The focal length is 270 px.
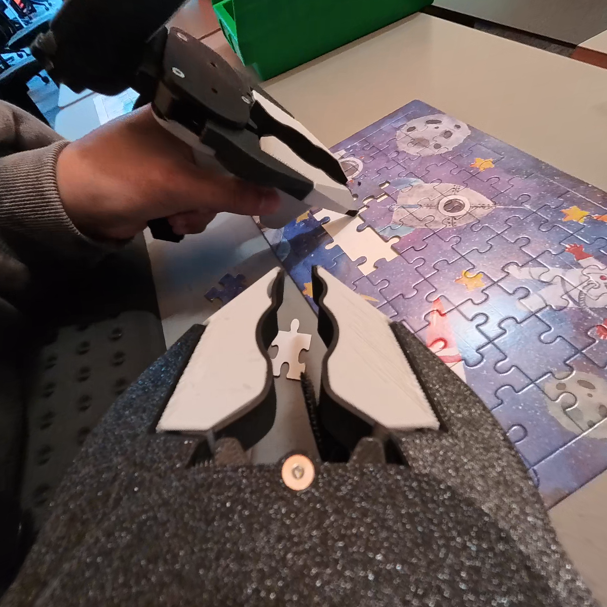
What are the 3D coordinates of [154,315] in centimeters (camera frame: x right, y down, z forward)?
(-12.2, 0.9, 22.5)

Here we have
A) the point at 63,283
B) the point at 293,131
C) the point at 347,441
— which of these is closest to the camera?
the point at 347,441

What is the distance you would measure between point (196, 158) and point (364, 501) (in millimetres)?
188

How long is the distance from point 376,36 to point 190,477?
1.739 feet

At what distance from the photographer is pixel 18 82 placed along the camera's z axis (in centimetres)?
69.9

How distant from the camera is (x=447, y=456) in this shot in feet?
0.192

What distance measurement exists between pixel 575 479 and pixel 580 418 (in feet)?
0.094

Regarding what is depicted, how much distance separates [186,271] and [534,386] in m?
0.260

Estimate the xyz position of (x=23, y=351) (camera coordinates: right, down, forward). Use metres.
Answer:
(-0.211, 0.036, 0.206)

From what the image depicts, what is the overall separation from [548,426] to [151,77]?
0.254 meters

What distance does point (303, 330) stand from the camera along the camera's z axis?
195mm

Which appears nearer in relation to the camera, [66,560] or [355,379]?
[66,560]

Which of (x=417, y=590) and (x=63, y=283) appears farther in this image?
(x=63, y=283)

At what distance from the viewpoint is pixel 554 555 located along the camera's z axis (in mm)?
46

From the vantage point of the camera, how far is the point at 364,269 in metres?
0.207

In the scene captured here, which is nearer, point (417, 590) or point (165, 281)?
point (417, 590)

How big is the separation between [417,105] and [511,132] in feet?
0.315

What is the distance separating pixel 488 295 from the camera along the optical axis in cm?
17.6

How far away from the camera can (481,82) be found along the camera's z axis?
27.5cm

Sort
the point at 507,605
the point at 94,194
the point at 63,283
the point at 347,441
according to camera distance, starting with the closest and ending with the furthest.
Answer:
1. the point at 507,605
2. the point at 347,441
3. the point at 94,194
4. the point at 63,283

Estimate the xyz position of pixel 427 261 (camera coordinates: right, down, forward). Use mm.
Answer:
(89, -30, 197)

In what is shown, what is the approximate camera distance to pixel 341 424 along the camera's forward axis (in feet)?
0.238

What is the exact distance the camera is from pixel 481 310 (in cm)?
17.3
